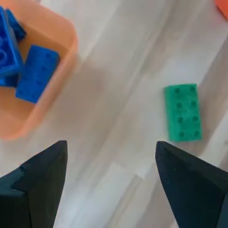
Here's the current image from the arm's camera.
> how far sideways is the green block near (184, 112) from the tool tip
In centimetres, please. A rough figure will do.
Right: 9 cm
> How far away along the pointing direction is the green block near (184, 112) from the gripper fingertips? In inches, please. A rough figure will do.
About 5 in
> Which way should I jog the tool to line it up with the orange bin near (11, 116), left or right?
Left
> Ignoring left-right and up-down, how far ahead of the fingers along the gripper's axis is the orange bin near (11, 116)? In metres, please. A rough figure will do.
About 0.14 m
